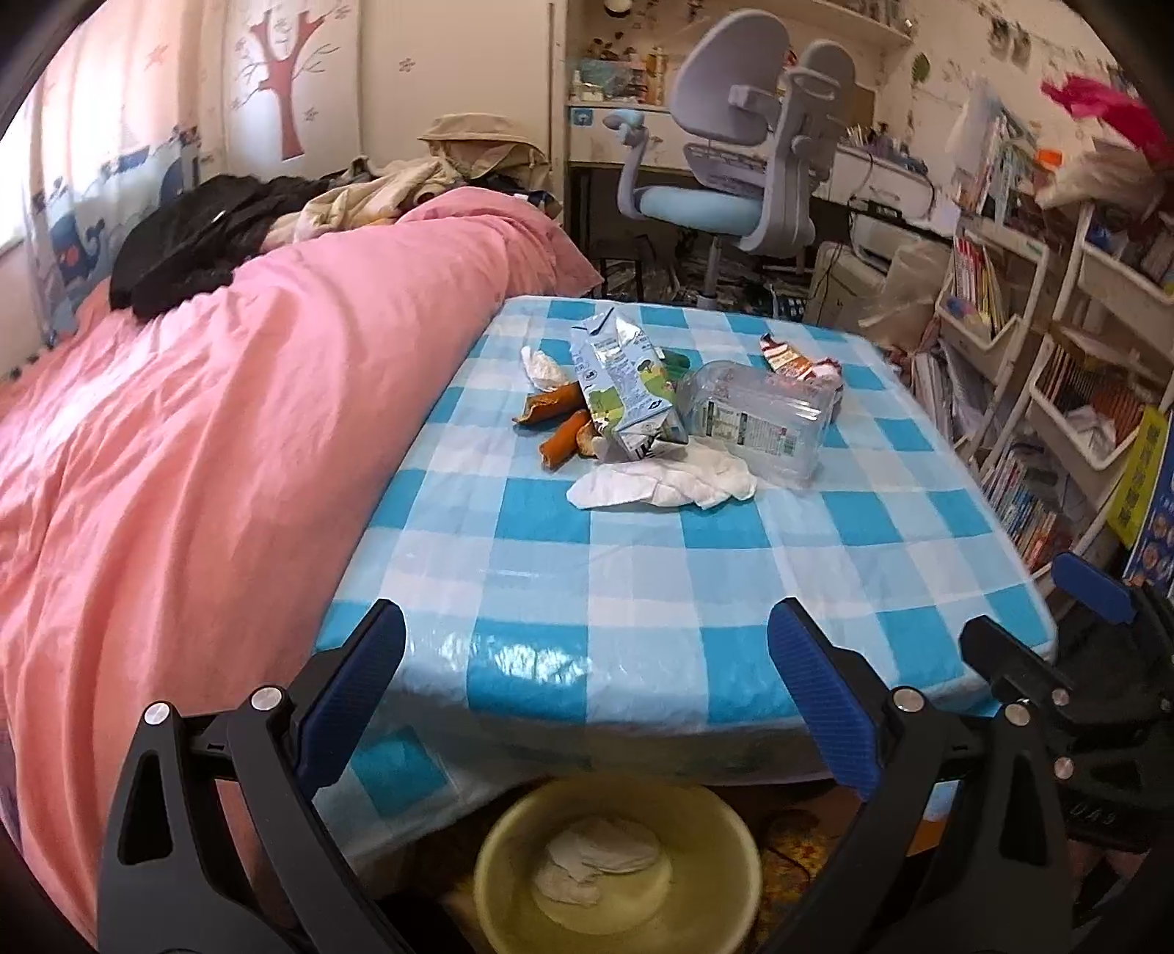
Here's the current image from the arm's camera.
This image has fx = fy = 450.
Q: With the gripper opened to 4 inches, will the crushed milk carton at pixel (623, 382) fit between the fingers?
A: Yes
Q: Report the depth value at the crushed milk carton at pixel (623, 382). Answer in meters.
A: ~0.315 meters
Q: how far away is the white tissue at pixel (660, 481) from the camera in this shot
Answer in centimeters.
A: ~29.1 centimeters
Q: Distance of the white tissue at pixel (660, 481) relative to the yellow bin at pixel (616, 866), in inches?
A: ~17.9 inches
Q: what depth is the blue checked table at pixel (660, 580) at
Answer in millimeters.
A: ~244 millimeters
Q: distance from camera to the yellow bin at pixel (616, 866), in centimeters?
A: ~37.7 centimeters
